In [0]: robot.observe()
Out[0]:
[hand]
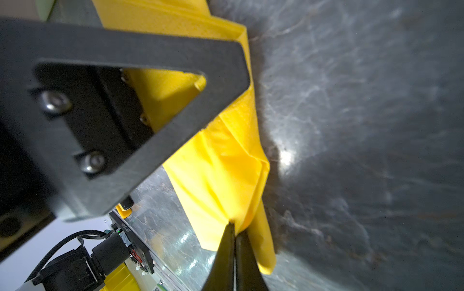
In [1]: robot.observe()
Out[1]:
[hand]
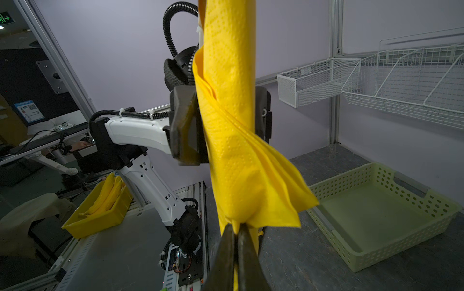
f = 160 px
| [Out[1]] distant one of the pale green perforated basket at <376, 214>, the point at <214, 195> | pale green perforated basket at <376, 214> |
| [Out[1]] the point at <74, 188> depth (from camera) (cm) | 104.5 |
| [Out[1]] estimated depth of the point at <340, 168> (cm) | 68.8 |
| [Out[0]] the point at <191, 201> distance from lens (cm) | 11.2 |
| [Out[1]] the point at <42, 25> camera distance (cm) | 50.5 |
